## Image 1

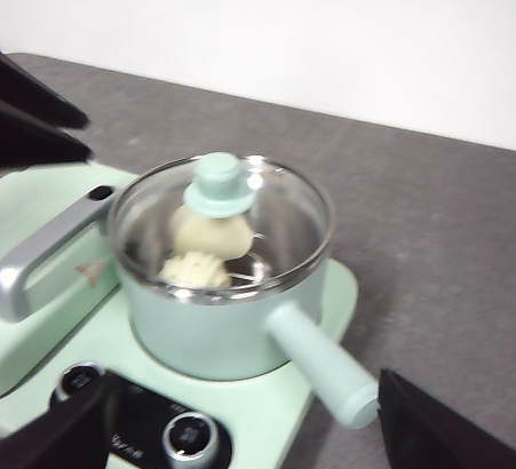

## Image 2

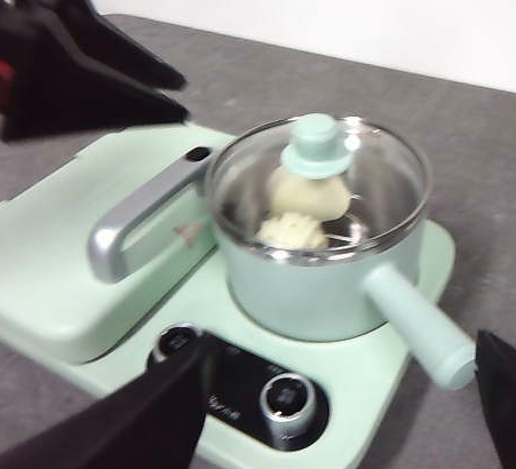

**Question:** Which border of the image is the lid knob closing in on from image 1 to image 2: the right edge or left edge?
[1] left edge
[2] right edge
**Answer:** [2]

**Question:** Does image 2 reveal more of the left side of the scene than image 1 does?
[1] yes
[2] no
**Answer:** [1]

